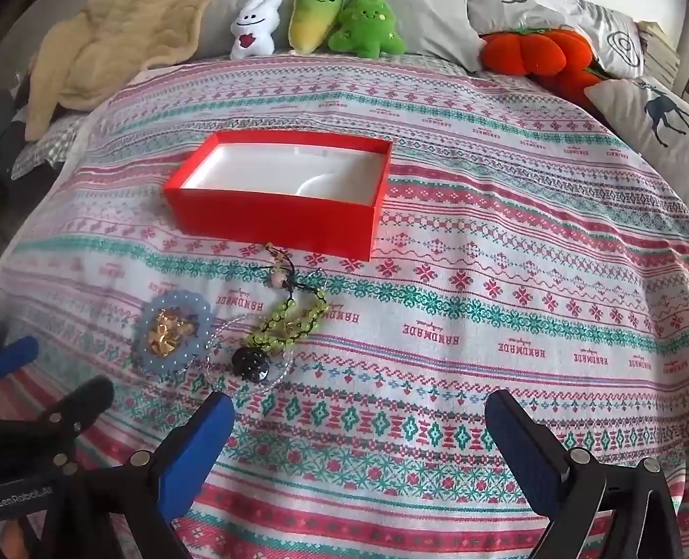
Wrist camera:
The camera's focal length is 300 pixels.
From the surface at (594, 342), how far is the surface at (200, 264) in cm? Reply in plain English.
The 3D distance between the surface at (594, 342) and the surface at (200, 264) comes to 33.5 centimetres.
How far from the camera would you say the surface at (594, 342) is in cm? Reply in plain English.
The z-distance from the camera to the surface at (594, 342) is 18.1 centimetres.
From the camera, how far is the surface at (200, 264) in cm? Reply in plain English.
Measured from the camera, the surface at (200, 264) is 22.9 centimetres away.
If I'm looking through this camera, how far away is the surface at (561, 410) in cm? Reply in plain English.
The distance from the camera to the surface at (561, 410) is 15.7 centimetres.
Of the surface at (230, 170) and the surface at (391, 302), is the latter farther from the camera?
No.
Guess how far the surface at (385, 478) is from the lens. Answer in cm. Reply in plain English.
Looking through the camera, the surface at (385, 478) is about 13.2 centimetres away.
